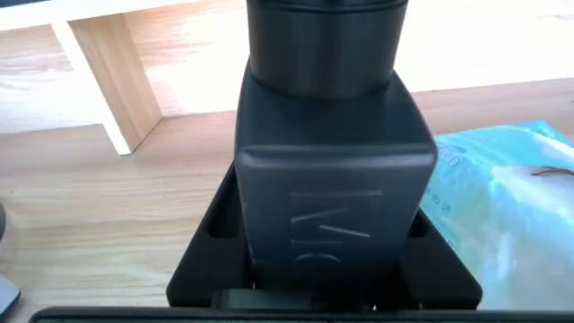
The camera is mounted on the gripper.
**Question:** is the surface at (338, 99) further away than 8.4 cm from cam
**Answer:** no

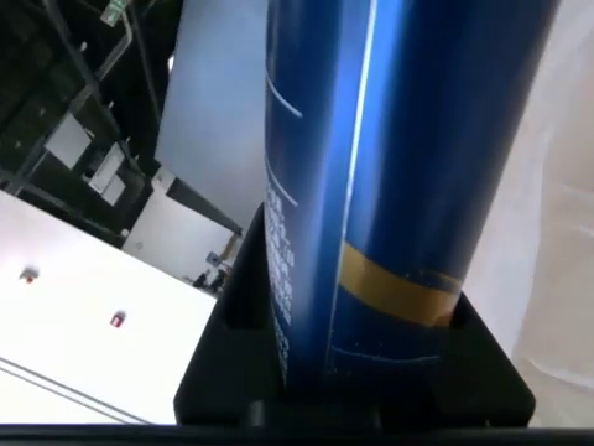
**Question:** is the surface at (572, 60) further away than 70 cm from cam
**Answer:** no

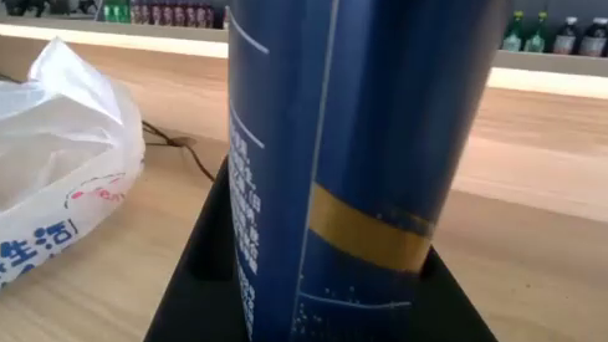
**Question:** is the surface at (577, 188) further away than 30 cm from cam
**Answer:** yes

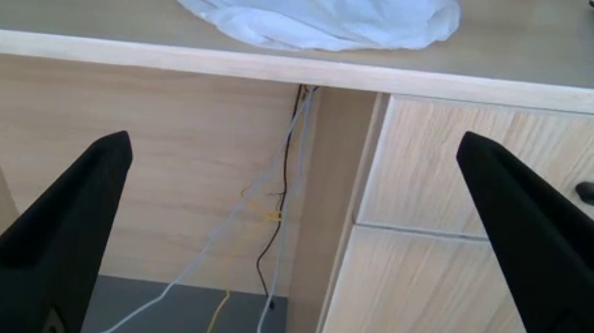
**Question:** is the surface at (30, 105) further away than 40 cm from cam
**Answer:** yes

